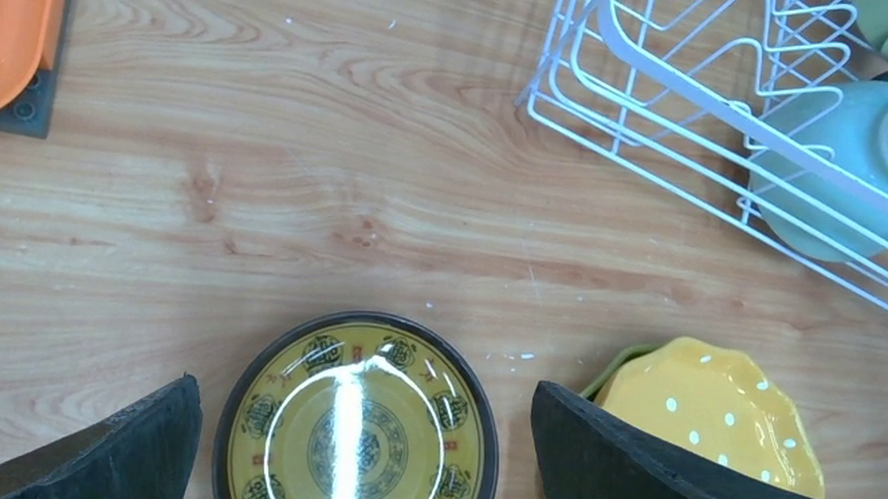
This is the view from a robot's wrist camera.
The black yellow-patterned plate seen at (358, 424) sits 16.1 centimetres from the gripper's fingertips.
